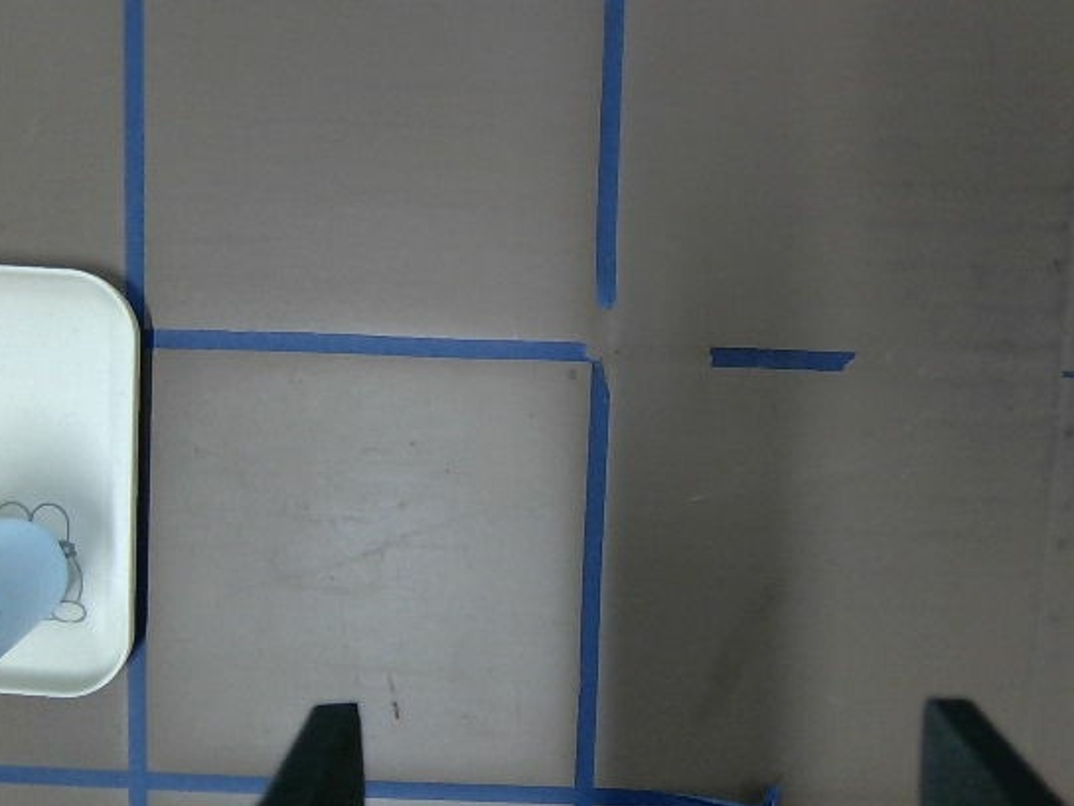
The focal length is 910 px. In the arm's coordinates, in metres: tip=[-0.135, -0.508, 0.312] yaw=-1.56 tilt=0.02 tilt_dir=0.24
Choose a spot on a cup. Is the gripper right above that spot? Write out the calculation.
Cup: pixel (2, 567)
Spot straight below the gripper: (602, 440)
Error right in the image ≈ -0.279 m
Error up in the image ≈ -0.046 m
Image right, in the arm's axes = (cos(yaw), sin(yaw)) = (cos(-1.56), sin(-1.56)) = (0.011, -1.000)
Image up, in the arm's axes = (-sin(yaw), cos(yaw)) = (1.000, 0.011)
Move = error right × image right + error up × image up = -0.279 × (0.011, -1.000) + (-0.046) × (1.000, 0.011) = (-0.049, 0.278) m
New position = tip + move = (-0.135, -0.508) + (-0.049, 0.278) = (-0.184, -0.230) m
Length of the move = √((-0.049)² + 0.278²) = 0.282 m
Lined up (within 0.02 m)? 0.282 ≥ 0.02, so no
